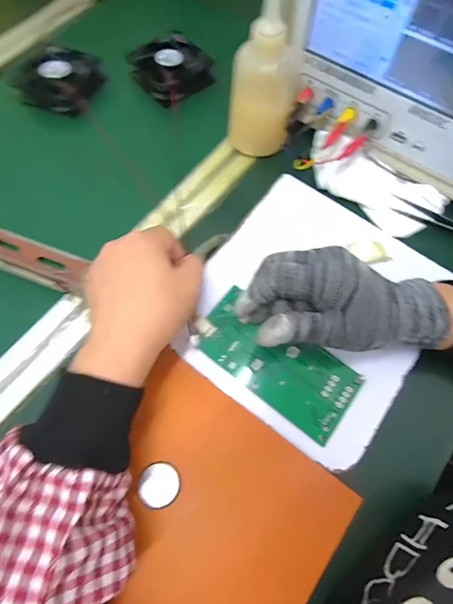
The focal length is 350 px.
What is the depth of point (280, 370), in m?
0.280
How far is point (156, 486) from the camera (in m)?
0.247
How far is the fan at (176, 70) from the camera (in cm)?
42.8
